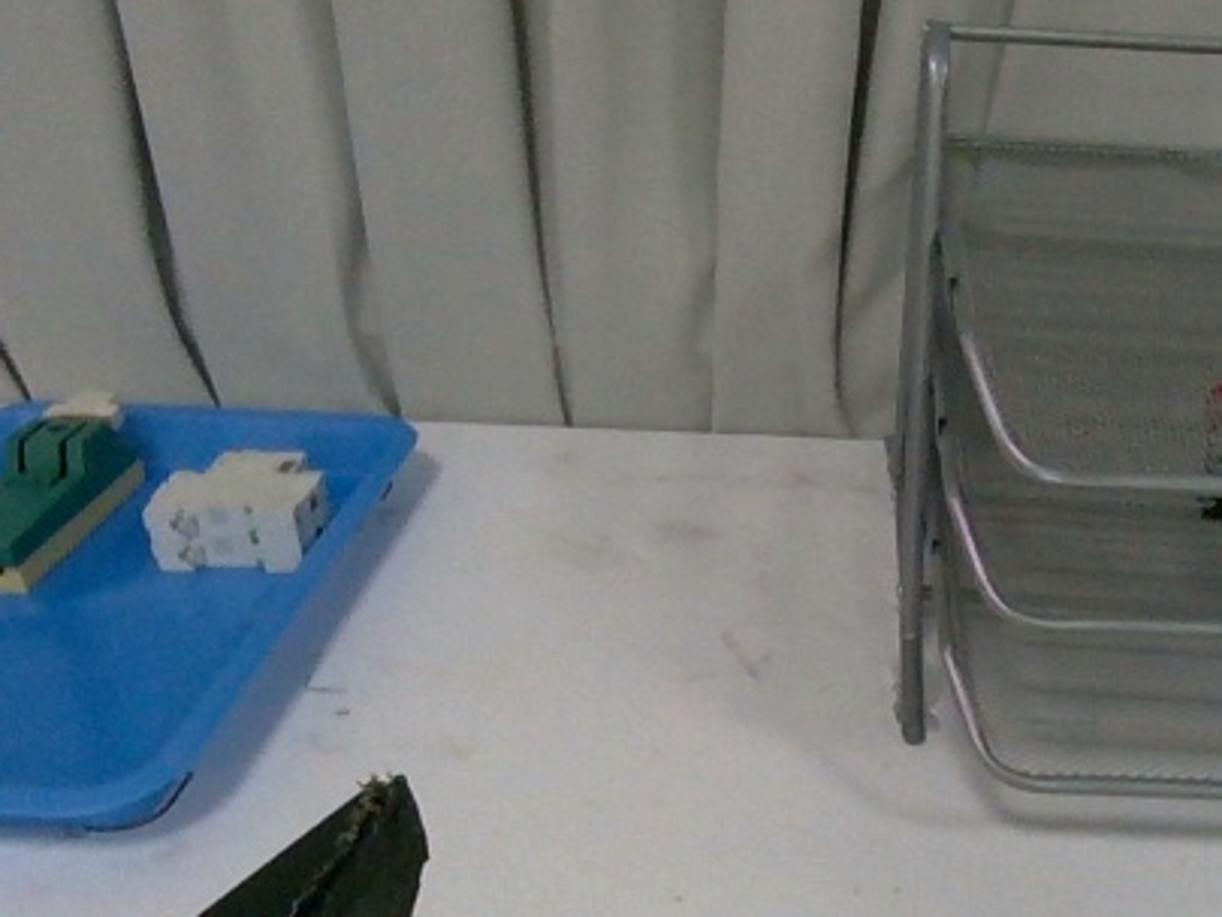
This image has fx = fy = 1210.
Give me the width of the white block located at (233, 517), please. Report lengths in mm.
86mm

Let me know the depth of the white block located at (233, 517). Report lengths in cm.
58.4cm

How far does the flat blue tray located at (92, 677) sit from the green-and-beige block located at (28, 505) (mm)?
124mm

